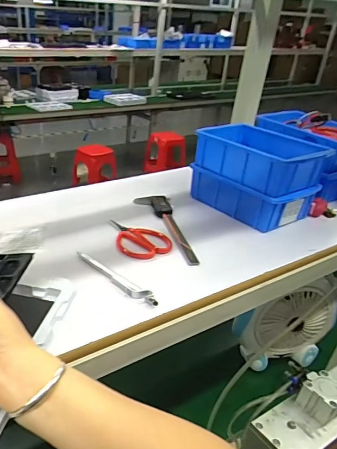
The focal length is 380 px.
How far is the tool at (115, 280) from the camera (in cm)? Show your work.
Edge pixels: (78, 256), (158, 302)
True span parallel to the image plane ≈ 12.1 cm
Span in the image = sqrt((158 - 78)^2 + (302 - 256)^2) = 92 px
Distance from the camera = focal length * true span / span in the image = 380 * 12.1 / 92 = 50.0 cm
